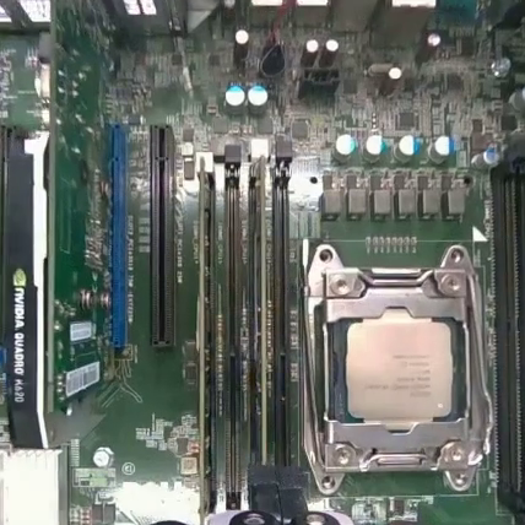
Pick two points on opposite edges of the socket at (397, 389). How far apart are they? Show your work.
Physical size: about 8.3 cm
Edges: (397, 268), (397, 470)
Size in pixels = 470 - 268 = 202 px
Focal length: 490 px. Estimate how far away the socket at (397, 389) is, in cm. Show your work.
Distance = focal length * physical size / size in pixels = 490 * 8.3 / 202 = 20.1 cm
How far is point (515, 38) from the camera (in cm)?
20.9
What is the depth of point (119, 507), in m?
0.20
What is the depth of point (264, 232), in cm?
20.2
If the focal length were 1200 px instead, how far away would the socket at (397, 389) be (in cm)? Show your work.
Distance = focal length * physical size / size in pixels = 1200 * 8.3 / 202 = 49.3 cm
